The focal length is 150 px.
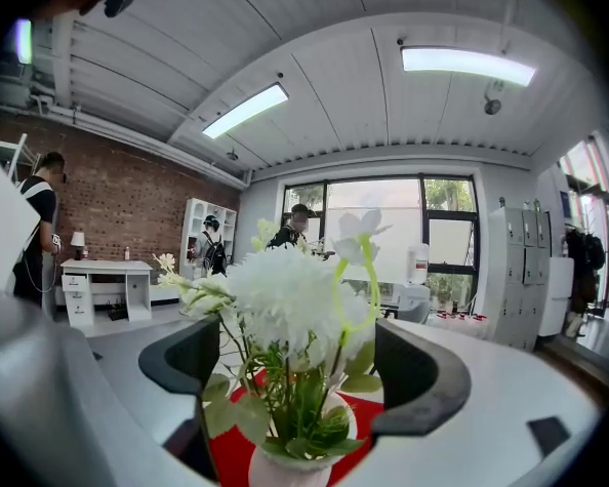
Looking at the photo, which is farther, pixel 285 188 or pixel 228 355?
pixel 285 188

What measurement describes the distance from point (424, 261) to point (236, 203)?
380.1 centimetres

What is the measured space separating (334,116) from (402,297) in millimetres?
2453

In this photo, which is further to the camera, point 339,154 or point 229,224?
point 229,224

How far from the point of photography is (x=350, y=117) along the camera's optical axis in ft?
5.421

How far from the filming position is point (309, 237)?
3.010 metres

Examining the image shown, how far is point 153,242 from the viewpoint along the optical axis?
1.922 metres

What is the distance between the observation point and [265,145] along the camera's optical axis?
2.347 metres

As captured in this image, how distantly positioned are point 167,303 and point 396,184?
15.148ft

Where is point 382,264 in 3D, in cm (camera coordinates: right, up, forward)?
(131.7, -34.0, 245.4)

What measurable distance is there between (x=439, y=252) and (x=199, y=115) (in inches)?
153.39

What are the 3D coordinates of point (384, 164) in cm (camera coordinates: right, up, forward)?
(130.0, 126.2, 220.0)

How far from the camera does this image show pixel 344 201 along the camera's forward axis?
9.223ft

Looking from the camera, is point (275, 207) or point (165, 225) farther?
point (275, 207)

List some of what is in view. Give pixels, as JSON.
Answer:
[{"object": "brick wall", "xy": [123, 208]}]

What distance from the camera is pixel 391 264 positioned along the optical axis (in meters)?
2.395

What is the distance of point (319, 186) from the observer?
3025 millimetres

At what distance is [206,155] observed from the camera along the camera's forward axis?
2.526m
